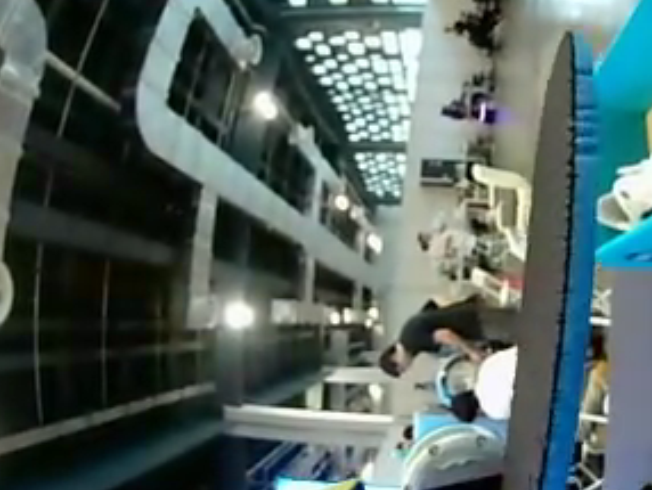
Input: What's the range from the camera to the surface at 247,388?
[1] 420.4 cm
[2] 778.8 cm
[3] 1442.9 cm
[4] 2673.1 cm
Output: 2
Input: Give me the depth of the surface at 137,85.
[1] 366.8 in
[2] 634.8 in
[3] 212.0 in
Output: 3
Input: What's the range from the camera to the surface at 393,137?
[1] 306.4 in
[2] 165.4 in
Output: 1
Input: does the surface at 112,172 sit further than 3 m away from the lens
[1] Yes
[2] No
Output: 1
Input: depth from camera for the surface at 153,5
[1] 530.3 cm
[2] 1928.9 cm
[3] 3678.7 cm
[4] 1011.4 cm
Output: 1
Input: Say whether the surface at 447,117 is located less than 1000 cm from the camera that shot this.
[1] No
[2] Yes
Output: 2
